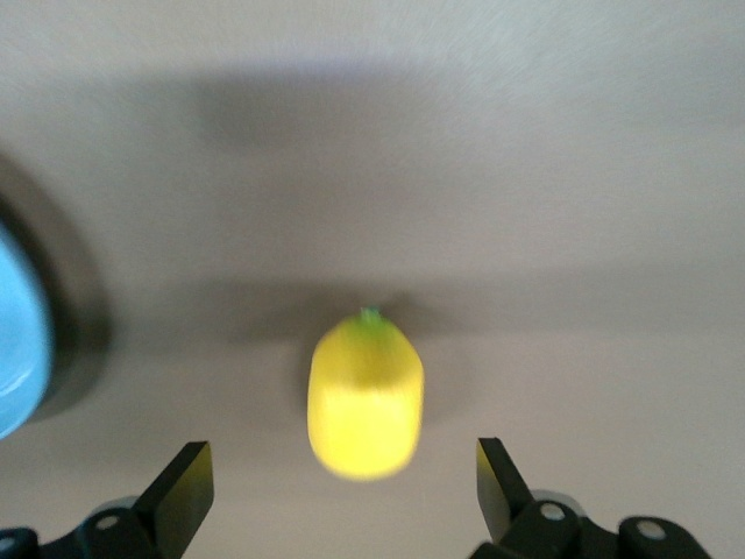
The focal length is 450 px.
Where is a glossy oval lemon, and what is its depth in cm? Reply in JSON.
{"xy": [366, 387], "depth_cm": 21.2}
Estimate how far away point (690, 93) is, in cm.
20.4
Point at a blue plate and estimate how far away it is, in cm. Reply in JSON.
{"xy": [27, 346], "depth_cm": 26.6}
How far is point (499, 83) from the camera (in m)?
0.205
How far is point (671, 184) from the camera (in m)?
0.222
